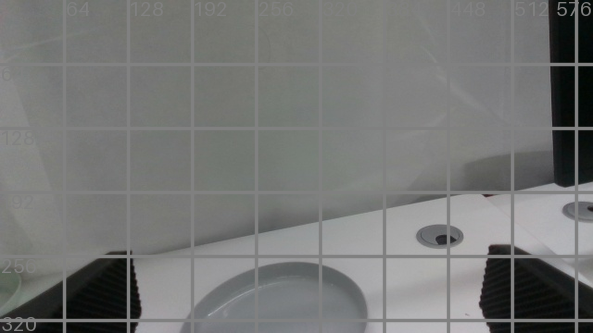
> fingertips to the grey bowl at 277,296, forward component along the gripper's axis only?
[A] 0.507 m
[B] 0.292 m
B
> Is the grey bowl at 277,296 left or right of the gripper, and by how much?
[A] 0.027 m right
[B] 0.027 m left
B
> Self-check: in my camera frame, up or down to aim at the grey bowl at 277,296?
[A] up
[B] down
B
